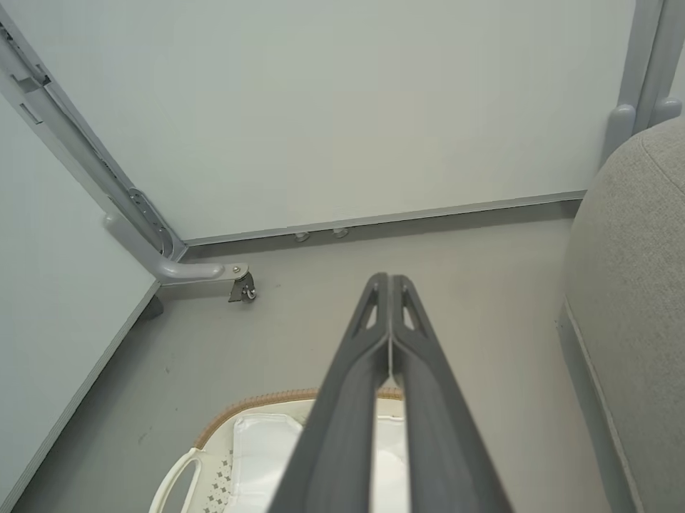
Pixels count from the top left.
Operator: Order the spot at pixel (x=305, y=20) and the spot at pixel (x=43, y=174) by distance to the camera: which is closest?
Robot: The spot at pixel (x=305, y=20) is nearer the lens.
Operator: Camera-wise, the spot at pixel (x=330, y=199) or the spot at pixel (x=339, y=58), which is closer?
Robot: The spot at pixel (x=339, y=58), it seems.
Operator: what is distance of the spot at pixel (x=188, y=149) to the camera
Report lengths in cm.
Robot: 66.5 centimeters, roughly.
